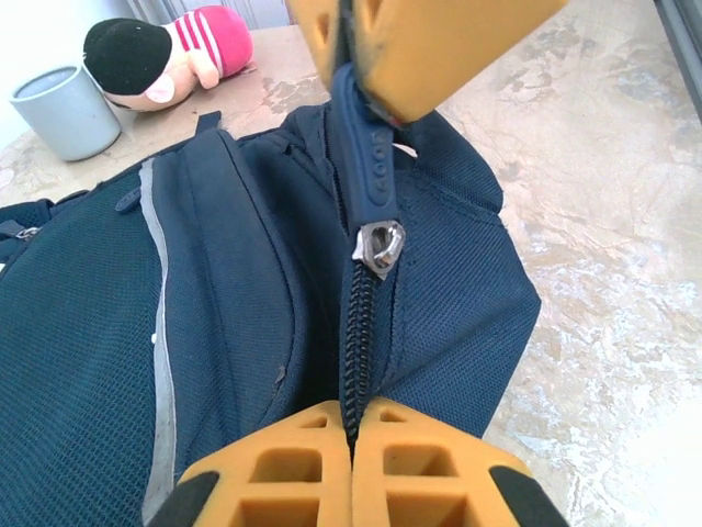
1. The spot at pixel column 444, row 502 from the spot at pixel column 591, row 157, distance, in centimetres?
30
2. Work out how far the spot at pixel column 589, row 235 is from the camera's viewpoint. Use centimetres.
25
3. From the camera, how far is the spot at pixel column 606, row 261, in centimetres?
24
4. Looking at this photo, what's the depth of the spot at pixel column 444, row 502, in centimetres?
6
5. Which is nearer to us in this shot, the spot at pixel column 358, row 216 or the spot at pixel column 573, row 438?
spot at pixel column 358, row 216
